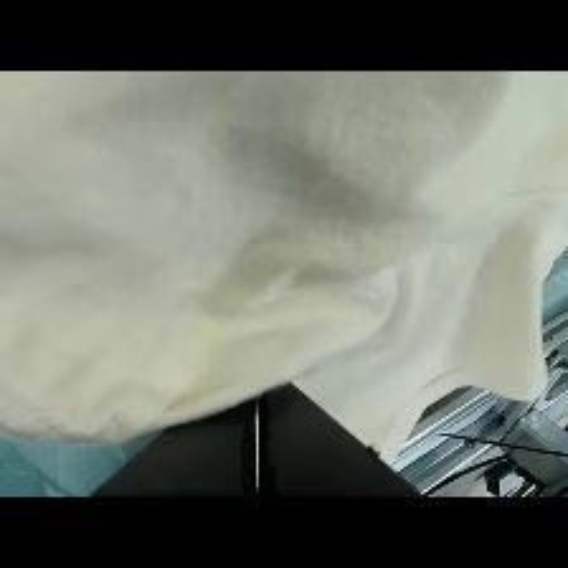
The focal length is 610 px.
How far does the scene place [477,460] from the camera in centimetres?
43.6

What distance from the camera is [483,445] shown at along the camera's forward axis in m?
0.430

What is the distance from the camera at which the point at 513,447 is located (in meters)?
0.422

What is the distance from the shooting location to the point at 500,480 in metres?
0.429

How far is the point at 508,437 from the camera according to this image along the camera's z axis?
0.422 m
